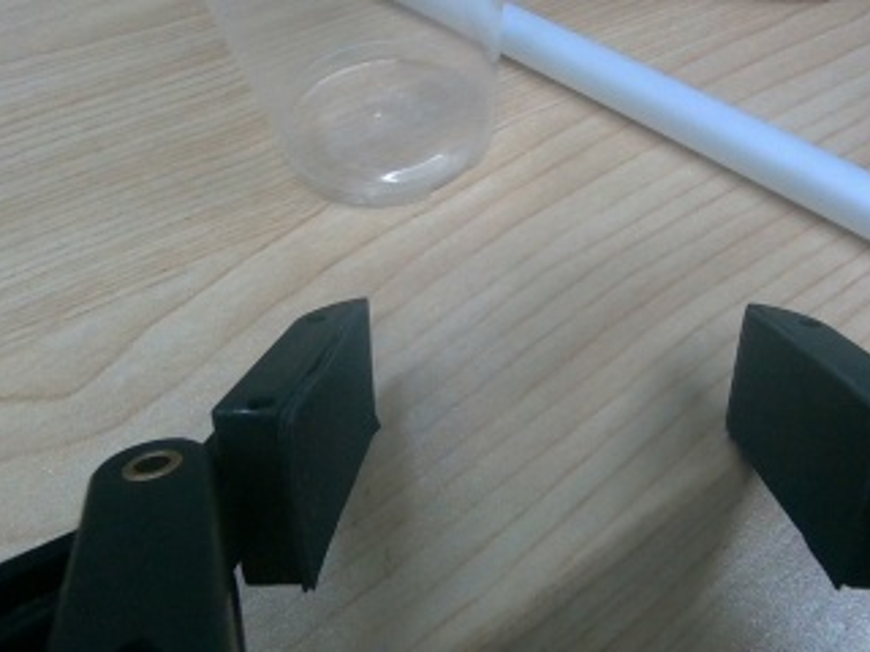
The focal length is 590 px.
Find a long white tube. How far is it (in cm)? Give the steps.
Location: (797, 177)
Edges: (781, 195), (807, 141)
Span in pixels = sqrt((807 - 781)**2 + (195 - 141)**2) = 60 px
Real span ~ 1.2 cm
Depth = focal length * real span / span in pixels = 590 * 1.2 / 60 = 11.8 cm
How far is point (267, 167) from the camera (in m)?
0.133
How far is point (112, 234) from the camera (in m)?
0.123
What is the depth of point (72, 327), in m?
0.113
